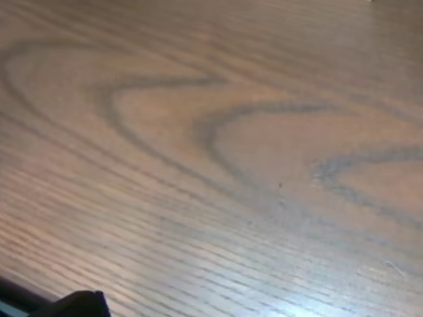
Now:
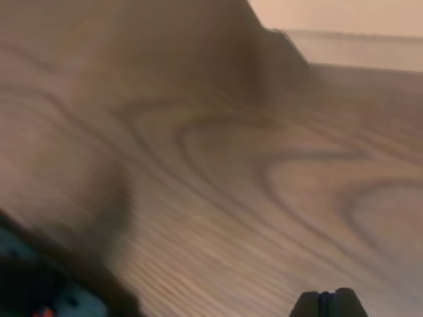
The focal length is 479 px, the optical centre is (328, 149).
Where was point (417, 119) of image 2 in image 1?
[273, 38]
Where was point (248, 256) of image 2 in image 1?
[104, 197]
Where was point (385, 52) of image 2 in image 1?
out of view
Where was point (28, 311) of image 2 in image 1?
out of view
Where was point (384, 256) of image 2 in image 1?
[248, 184]
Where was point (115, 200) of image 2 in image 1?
out of view
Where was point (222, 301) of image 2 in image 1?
[81, 248]
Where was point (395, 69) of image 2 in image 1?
out of view
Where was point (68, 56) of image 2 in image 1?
out of view
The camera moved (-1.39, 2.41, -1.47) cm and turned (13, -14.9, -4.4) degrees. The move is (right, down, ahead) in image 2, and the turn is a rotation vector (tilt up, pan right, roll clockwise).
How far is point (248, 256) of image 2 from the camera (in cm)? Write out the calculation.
Match in image 1: (104, 197)
Lens distortion: small
Without the rotation = (104, 197) rotated by (-13, 14.9, 4.4) degrees = (229, 290)
Shift in y = 290 - 256 = 34 px
Pixels from centre = 290 - 149 = 141 px
Depth = (focal length * move down - pixels from centre * move ahead) / shift = (479 * 2.41 - 141 * (-1.47)) / 34 = (1154.39 - (-207.27)) / 34 = 1361.66 / 34 = 40.0 cm
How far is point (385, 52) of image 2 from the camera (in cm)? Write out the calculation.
Match in image 1: out of view, so can't triangulate
Depth by eye ~ 38.7 cm
